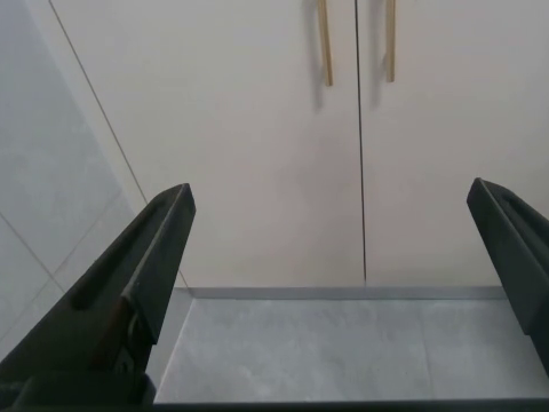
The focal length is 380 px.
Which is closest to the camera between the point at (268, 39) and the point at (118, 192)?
the point at (268, 39)

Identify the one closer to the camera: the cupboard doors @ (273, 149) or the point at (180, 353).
the cupboard doors @ (273, 149)

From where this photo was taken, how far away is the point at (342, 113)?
555 millimetres

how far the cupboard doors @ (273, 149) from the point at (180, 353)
550 millimetres

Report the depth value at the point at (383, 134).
566 millimetres

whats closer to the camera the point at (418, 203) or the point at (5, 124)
the point at (5, 124)

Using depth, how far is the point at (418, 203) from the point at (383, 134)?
153 millimetres

